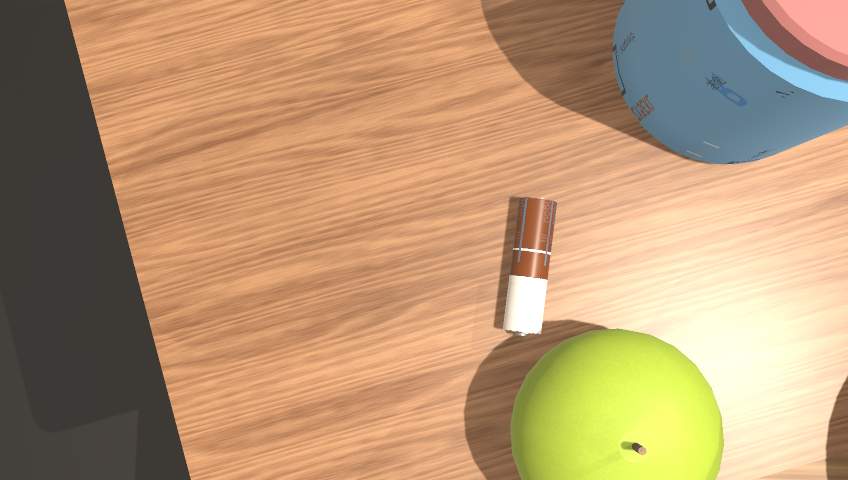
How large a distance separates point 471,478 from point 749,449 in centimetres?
10.6

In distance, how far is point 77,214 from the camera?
1.137 m

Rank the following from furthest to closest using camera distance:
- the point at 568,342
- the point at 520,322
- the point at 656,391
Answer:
the point at 520,322, the point at 568,342, the point at 656,391

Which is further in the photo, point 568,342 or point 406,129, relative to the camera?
point 406,129

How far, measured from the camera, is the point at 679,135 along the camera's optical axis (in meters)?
0.383

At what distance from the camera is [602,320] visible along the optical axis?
408mm

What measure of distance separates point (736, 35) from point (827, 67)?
25 millimetres

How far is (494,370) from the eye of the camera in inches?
16.00

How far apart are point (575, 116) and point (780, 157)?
80mm

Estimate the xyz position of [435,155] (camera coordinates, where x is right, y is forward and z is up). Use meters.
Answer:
(0.004, 0.411, 0.032)

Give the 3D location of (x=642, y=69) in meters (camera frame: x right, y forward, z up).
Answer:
(0.075, 0.369, 0.059)

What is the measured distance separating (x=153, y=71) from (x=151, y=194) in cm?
4.7

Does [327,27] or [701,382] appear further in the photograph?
[327,27]

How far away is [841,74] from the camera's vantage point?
270 millimetres

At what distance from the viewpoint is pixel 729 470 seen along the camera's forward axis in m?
0.405

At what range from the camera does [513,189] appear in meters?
0.410

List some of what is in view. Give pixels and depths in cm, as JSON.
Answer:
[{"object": "battery", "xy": [529, 266], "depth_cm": 39.5}]

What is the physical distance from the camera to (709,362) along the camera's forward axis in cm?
40.8
